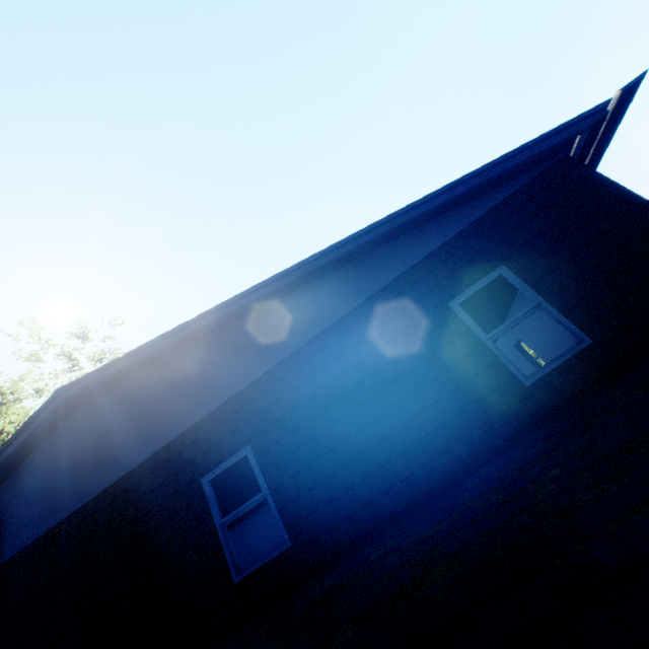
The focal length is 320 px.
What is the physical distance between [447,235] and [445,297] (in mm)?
1168

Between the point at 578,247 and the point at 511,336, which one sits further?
the point at 511,336

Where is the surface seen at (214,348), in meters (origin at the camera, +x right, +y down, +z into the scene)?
(-2.17, 0.47, 6.39)

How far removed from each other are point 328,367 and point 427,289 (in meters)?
2.10

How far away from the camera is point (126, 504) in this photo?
5.81 m

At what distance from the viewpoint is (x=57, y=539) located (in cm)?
604

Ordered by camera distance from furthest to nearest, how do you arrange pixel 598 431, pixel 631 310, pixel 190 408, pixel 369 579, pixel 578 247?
pixel 190 408
pixel 578 247
pixel 631 310
pixel 369 579
pixel 598 431

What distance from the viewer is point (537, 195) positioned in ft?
17.4

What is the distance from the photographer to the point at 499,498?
3146mm

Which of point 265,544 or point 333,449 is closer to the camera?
point 333,449

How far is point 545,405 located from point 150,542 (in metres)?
6.44

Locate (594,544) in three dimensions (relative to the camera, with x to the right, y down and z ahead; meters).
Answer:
(1.59, 1.29, 1.91)

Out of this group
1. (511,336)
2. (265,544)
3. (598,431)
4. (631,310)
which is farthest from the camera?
(265,544)

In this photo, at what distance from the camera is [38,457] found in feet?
22.7

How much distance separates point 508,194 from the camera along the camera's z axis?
5.47 meters

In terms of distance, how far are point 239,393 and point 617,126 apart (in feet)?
25.4

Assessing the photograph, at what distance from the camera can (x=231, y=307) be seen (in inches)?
233

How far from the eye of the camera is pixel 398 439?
4695 mm

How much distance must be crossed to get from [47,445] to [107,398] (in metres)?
1.73

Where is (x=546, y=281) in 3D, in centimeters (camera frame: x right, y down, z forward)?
(327, -64, 479)

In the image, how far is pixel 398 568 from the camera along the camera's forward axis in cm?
316

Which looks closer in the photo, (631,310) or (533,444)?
(533,444)

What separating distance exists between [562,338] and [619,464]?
756 cm
